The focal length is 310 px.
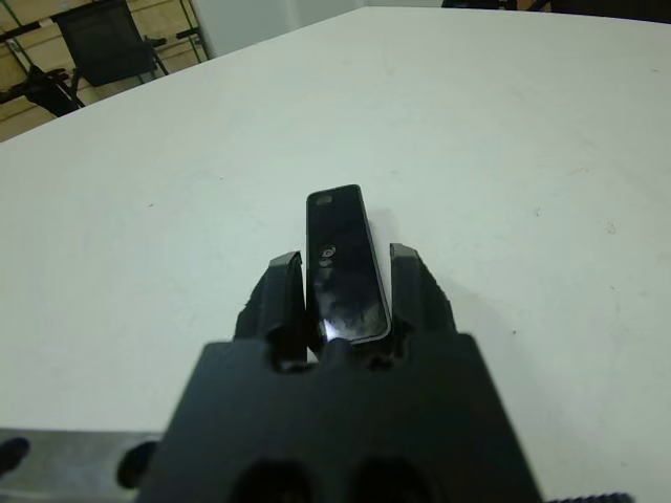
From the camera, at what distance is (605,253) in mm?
135

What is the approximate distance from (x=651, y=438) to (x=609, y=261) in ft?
0.236

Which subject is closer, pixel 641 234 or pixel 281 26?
pixel 641 234

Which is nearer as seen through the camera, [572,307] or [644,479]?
[644,479]

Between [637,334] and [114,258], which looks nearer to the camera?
[637,334]

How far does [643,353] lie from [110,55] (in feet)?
8.042

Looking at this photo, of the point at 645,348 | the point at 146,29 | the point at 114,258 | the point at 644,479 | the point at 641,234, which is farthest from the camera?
the point at 146,29

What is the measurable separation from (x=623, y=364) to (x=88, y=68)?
247.2cm

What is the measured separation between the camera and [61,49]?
1691 millimetres

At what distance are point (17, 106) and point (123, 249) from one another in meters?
2.482

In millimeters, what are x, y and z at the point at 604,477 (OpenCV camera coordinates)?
(73, 59, 85)

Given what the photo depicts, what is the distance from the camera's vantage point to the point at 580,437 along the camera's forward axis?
3.66 inches

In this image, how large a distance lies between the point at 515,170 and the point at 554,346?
4.49 inches

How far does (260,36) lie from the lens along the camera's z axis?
83.01 inches

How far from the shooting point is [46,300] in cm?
17.0

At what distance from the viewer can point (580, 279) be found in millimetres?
128

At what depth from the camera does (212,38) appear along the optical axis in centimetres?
201.3

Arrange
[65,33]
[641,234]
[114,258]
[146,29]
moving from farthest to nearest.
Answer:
[146,29] > [65,33] > [114,258] > [641,234]

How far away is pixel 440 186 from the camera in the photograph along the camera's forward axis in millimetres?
183

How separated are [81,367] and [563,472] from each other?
189mm

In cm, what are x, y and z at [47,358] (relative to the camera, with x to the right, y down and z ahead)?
(-14.1, 4.2, 14.3)

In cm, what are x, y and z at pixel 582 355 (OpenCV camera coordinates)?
(8.3, 3.1, 10.9)

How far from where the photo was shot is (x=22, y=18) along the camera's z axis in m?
1.582
